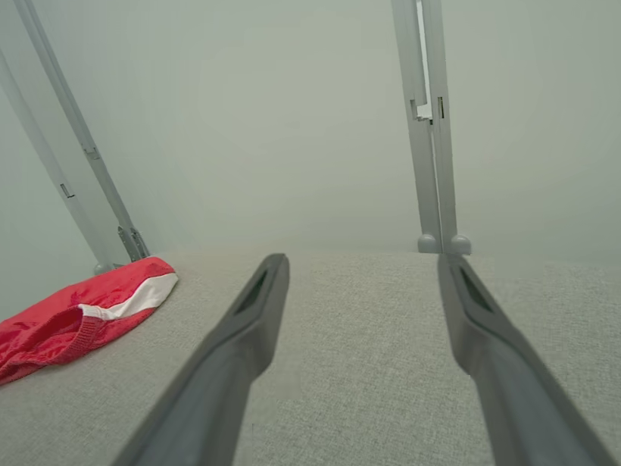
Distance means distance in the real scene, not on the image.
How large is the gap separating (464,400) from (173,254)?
52.3 centimetres

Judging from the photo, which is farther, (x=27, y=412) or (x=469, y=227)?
(x=469, y=227)

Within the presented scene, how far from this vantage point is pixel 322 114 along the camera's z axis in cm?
75.0

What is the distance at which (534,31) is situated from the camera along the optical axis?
0.507 metres

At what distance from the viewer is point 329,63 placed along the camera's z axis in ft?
2.282

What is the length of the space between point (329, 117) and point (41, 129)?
2.318ft

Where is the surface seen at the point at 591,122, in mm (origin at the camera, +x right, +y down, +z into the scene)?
(421, -167, 516)

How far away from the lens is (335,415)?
10.26 inches

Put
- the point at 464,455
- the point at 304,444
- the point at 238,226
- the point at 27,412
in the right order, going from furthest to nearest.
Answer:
1. the point at 238,226
2. the point at 27,412
3. the point at 304,444
4. the point at 464,455

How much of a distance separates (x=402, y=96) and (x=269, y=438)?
22.89 inches

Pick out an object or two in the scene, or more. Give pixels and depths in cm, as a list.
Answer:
- garment [39,327]: 45.1 cm

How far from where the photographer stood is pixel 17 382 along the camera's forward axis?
1.351ft

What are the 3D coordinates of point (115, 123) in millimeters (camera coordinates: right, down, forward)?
(-548, -309, 1109)

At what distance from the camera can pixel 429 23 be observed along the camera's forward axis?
577 mm

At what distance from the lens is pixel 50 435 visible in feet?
1.076

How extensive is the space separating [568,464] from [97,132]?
1347mm

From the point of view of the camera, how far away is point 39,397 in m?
0.378

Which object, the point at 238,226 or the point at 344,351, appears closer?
the point at 344,351
